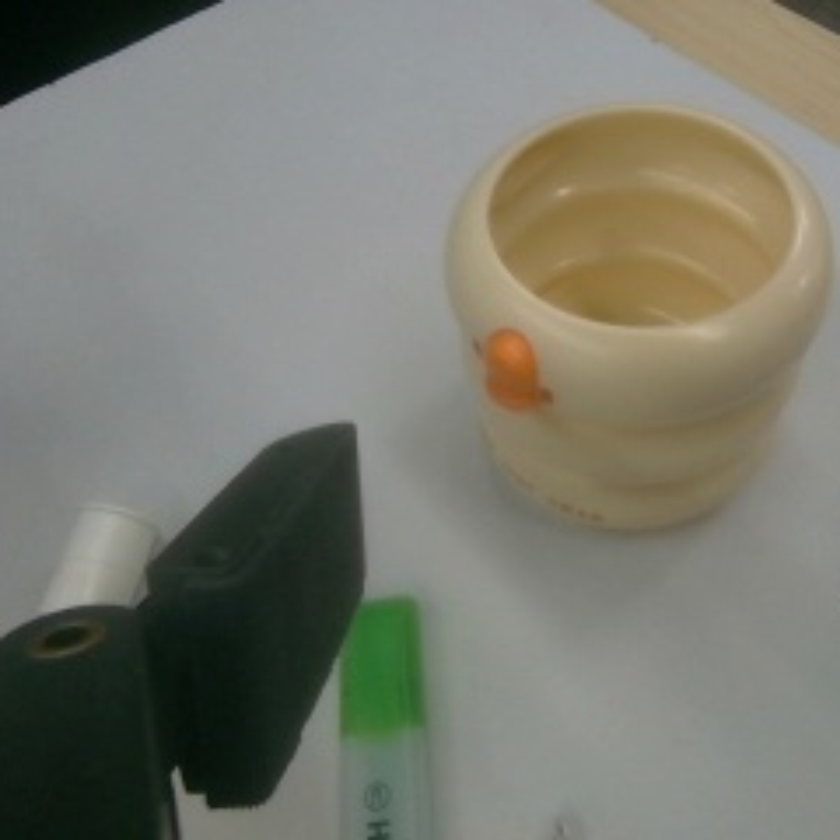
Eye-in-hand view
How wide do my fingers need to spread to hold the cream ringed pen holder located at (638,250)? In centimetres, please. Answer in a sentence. Measured across, the cream ringed pen holder located at (638,250) comes to 9.1 centimetres.
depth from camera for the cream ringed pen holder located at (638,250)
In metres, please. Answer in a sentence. The distance between the lens and the cream ringed pen holder located at (638,250) is 0.248 metres.
